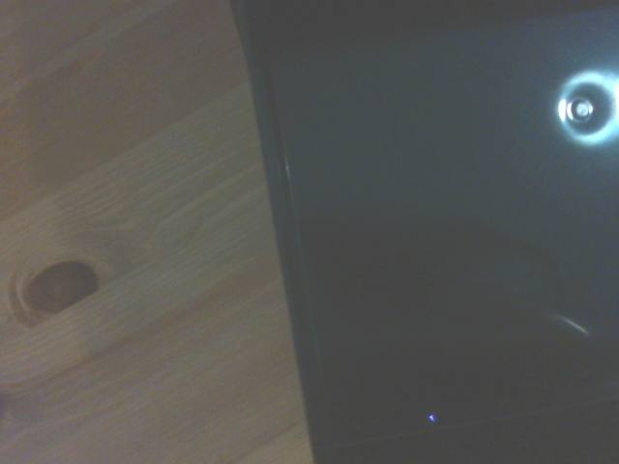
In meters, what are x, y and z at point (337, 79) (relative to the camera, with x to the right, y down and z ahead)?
(0.013, -0.070, 0.258)

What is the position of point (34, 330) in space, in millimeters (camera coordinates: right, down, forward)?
(-117, 39, 253)

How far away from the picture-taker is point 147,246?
0.836 ft

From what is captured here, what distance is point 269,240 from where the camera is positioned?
0.836 feet

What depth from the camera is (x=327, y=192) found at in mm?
256

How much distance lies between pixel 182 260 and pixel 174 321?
0.026 m

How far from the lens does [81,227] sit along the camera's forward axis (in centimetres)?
25.5

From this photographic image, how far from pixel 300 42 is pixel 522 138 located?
10.6cm

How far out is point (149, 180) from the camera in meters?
0.256

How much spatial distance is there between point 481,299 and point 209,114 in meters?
0.143

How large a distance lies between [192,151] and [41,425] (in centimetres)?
13.4

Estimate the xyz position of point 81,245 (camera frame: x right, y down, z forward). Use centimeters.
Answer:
(-9.7, 0.3, 25.5)

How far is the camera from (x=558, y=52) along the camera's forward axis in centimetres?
25.8

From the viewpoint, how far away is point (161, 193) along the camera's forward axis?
0.840ft

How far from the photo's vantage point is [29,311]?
0.254 meters

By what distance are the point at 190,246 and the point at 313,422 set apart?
0.093m

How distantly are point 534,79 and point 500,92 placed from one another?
1.6 centimetres

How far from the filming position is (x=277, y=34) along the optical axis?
259 mm
